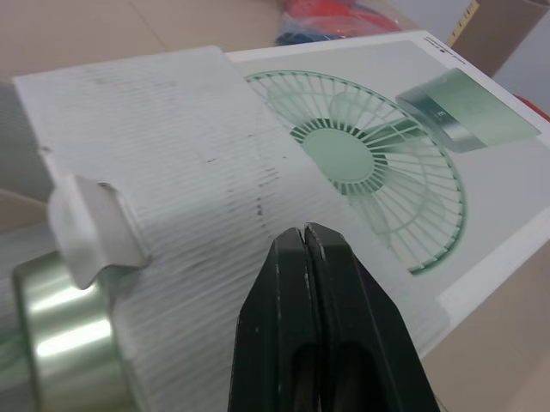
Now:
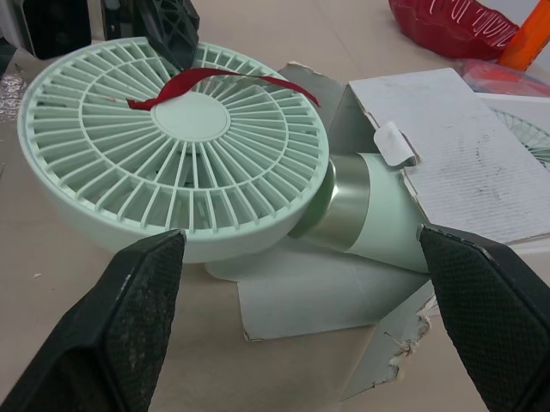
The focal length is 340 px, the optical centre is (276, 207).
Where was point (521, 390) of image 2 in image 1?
on the gripper
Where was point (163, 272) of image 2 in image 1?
on the gripper
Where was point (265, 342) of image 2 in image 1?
out of view
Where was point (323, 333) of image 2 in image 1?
out of view
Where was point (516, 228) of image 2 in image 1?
hidden
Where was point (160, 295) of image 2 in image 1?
on the gripper
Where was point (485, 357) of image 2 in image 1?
on the gripper
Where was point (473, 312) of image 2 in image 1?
on the gripper
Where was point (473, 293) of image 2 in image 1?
on the gripper
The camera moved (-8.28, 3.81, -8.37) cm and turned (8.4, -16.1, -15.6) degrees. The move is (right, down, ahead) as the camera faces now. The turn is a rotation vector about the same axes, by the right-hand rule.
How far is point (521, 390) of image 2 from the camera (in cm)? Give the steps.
In image 1: it moves with the camera, so can't triangulate
Depth by eye ~ 6.0 cm
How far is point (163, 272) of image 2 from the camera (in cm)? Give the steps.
In image 1: it moves with the camera, so can't triangulate
Depth by eye ~ 8.0 cm
